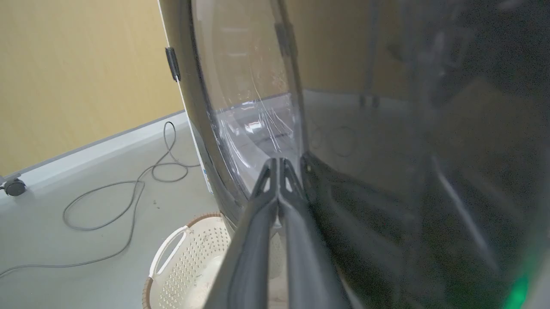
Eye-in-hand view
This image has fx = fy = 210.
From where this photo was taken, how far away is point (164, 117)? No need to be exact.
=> Point (164, 117) sits 1.08 metres from the camera.
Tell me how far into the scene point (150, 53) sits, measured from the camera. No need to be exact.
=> The photo places point (150, 53) at a depth of 0.91 metres.
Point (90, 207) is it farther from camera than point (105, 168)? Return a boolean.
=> false
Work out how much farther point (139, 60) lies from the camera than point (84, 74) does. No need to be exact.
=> Relative to the camera, point (139, 60) is deeper than point (84, 74) by 0.12 metres.
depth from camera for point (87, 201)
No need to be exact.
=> The range from the camera to point (87, 201) is 0.74 metres.
